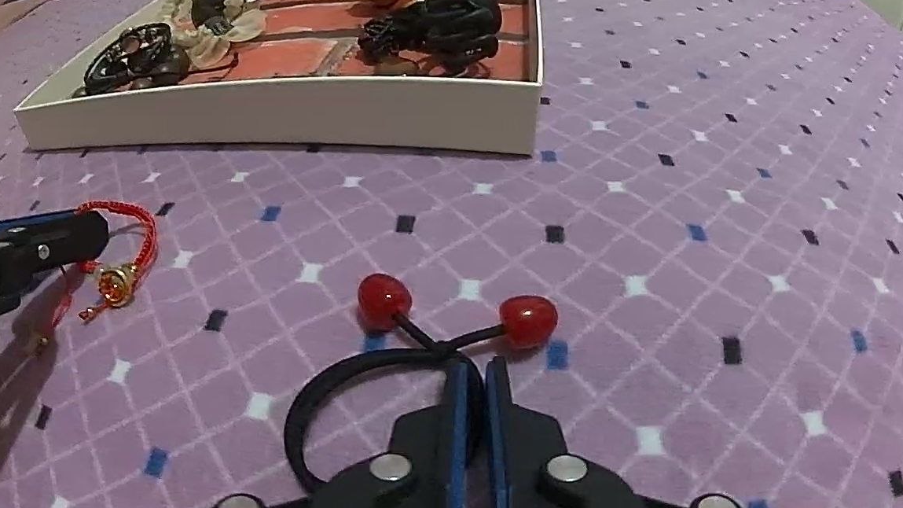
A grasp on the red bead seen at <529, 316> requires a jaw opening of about 15 mm.
